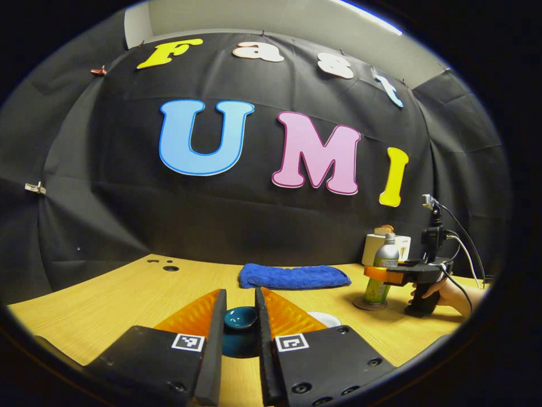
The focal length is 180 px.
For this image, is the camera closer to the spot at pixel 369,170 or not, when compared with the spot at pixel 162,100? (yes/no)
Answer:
No
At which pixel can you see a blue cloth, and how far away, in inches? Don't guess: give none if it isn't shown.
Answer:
294,276, 21 in
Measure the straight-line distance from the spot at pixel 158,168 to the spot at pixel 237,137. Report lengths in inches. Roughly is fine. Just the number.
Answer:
12
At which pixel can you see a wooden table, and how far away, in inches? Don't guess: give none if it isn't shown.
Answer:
117,299, 8 in
